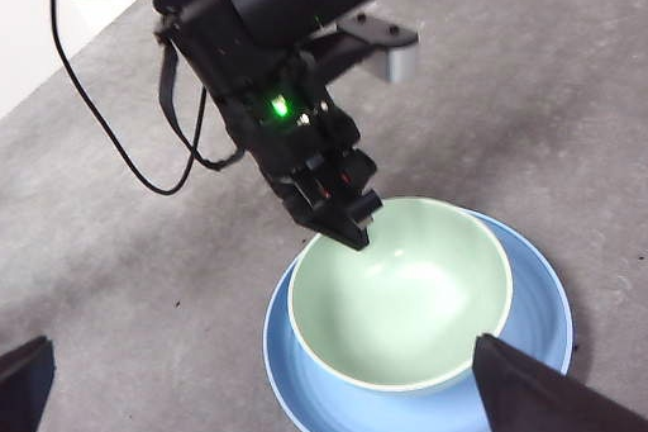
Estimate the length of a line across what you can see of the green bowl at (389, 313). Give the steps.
True span: about 13.6 cm
Edge pixels: (305, 348), (501, 247)
Span in pixels = sqrt((501 - 305)^2 + (348 - 247)^2) = 220 px
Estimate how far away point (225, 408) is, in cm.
41.4
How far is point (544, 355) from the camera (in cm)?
35.4
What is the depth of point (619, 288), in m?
0.374
